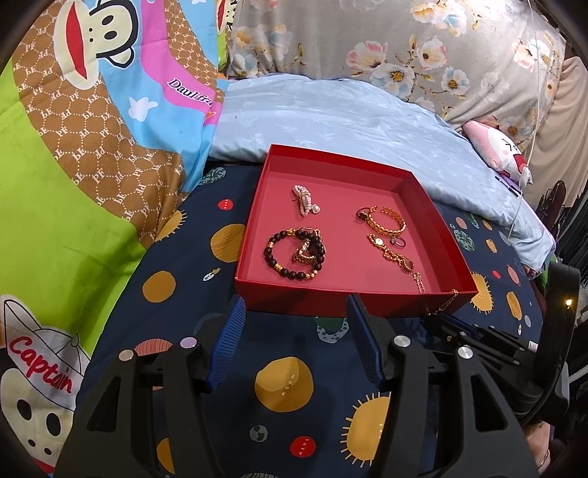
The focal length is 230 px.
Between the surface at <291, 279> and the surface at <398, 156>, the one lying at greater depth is the surface at <398, 156>.
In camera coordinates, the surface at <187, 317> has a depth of 17 centimeters.
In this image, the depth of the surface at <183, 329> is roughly 17 centimeters.
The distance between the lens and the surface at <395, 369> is 6 centimeters.
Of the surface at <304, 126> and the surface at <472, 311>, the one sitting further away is the surface at <304, 126>.
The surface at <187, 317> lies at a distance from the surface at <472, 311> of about 33 centimeters.
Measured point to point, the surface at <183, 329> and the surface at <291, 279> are 11 centimeters apart.
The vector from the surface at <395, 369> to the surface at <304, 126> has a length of 45 centimeters.
